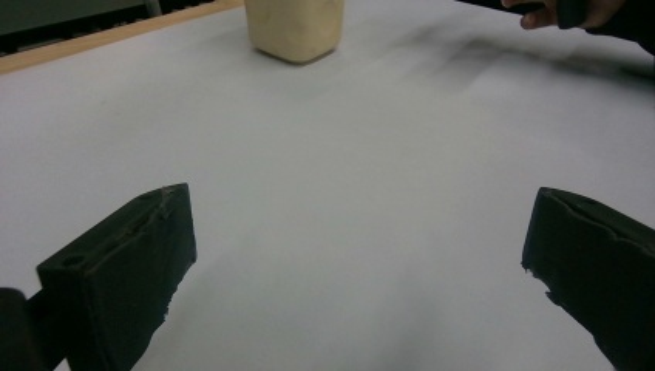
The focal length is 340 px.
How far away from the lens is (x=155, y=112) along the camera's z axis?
274 millimetres

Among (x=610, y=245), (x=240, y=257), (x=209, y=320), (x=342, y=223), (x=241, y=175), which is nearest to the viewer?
(x=610, y=245)

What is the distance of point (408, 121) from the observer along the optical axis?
282 mm

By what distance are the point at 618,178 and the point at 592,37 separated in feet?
1.083

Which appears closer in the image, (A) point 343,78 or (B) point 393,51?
(A) point 343,78

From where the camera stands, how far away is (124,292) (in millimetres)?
62

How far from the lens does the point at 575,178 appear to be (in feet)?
0.793

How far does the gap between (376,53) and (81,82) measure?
0.971 ft

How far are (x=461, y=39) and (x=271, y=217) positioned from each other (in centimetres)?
37.0

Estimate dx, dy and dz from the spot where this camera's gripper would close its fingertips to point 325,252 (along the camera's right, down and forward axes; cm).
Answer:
(-1.1, 2.9, 7.1)

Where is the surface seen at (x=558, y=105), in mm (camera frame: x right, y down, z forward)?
(220, -76, 317)

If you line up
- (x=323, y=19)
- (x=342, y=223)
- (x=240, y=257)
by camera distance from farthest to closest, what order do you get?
(x=323, y=19) > (x=342, y=223) > (x=240, y=257)

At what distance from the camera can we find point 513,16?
1.674ft

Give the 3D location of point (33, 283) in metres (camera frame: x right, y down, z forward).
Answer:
(-0.143, 0.047, 0.161)

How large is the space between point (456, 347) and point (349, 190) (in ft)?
0.351

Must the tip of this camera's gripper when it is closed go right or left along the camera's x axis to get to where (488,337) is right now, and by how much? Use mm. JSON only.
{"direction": "right", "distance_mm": 66}

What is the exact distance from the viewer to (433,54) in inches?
15.20

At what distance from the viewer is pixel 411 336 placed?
15.4cm

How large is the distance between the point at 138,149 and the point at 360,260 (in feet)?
0.578

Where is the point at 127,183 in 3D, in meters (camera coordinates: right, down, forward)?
(-0.128, -0.002, 0.213)

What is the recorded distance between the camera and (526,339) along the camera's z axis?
6.13 inches

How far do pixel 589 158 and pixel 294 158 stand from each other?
0.753 ft

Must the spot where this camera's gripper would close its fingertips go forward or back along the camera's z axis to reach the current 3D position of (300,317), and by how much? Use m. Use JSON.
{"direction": "forward", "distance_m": 0.043}

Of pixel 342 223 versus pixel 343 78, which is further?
pixel 343 78

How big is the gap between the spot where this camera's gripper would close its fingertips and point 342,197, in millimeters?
102

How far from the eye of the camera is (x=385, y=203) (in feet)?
0.700

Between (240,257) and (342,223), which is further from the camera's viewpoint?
(342,223)
